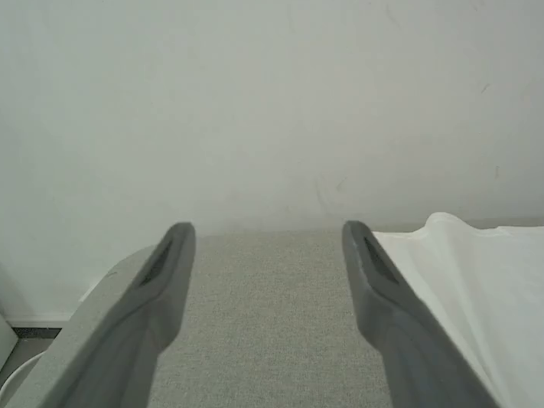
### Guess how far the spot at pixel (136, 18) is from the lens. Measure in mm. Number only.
487

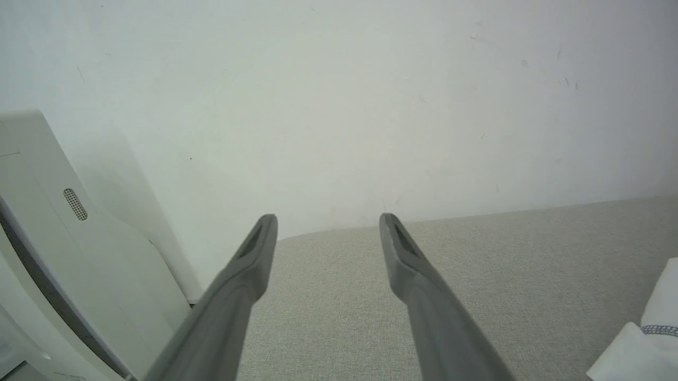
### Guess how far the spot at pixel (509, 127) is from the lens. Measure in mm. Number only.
546

